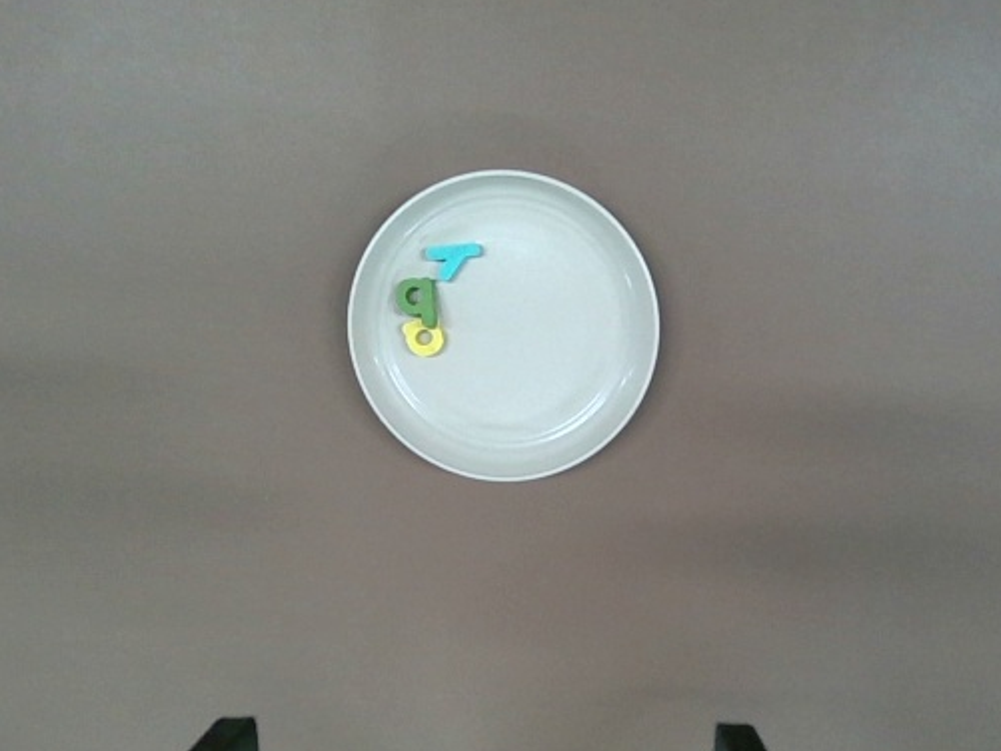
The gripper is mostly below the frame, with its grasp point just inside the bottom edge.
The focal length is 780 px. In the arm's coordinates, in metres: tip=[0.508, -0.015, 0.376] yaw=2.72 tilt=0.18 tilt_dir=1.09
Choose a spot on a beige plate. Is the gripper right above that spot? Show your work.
Beige plate: at (560, 358)
Spot straight below the gripper: (528, 384)
Gap right in the picture ≈ 0.022 m
Gap up in the picture ≈ 0.017 m
Picture right, in the arm's axes = (cos(yaw), sin(yaw)) = (cos(2.72), sin(2.72)) = (-0.912, 0.409)
Picture up, in the arm's axes = (-sin(yaw), cos(yaw)) = (-0.409, -0.912)
Move = gap right * picture right + gap up * picture up = 0.022 * (-0.912, 0.409) + 0.017 * (-0.409, -0.912) = (-0.027, -0.007) m
New position = tip + move = (0.508, -0.015) + (-0.027, -0.007) = (0.481, -0.022) m
Length of the move = sqrt((-0.027)^2 + (-0.007)^2) = 0.028 m
Lined up (within 0.02 m)? 0.028 >= 0.02, so no
